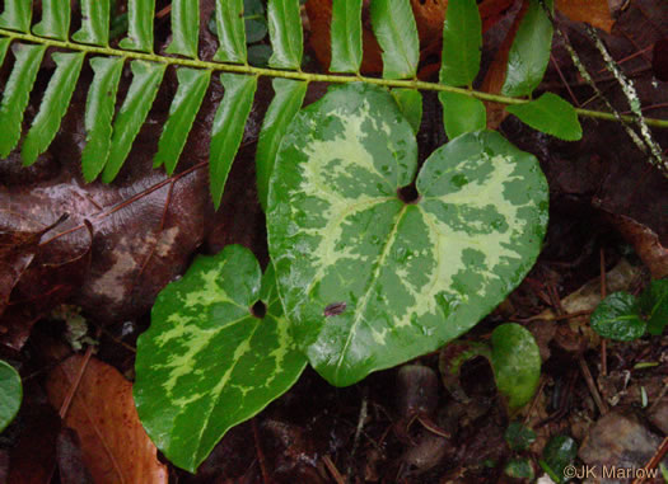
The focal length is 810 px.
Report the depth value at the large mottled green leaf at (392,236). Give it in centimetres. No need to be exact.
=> Close to 23 centimetres.
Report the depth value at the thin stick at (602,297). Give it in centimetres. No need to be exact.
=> Close to 27 centimetres.
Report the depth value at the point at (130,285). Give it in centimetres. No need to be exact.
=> Close to 27 centimetres.
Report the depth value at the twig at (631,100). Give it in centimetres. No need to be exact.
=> Close to 23 centimetres.
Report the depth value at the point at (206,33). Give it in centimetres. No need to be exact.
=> Close to 28 centimetres.
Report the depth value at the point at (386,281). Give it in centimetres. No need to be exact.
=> Close to 22 centimetres.
